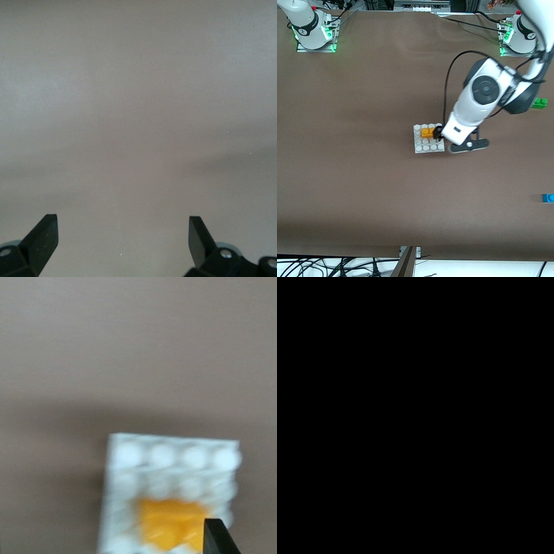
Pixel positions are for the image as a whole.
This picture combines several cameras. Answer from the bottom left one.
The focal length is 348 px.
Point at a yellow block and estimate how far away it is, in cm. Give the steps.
Pixel: (170, 522)
Opposite edges: (170, 549), (173, 498)
Span in pixels = √((173 - 170)² + (549 - 498)²) = 51 px
Actual span ≈ 4.7 cm
Distance from the camera = focal length × actual span / span in pixels = 348 × 4.7 / 51 = 32.1 cm
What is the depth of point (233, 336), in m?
0.347
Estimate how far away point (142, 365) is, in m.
0.343
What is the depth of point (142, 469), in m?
0.348
